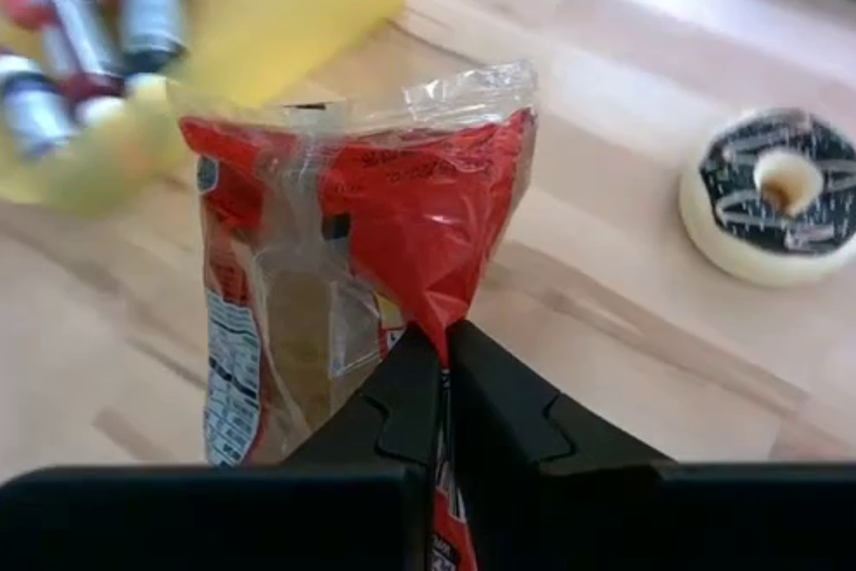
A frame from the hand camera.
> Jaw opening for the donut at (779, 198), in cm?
7.8
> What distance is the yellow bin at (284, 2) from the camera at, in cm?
27.8
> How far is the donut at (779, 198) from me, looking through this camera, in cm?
25.6
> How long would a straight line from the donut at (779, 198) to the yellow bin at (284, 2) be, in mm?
253
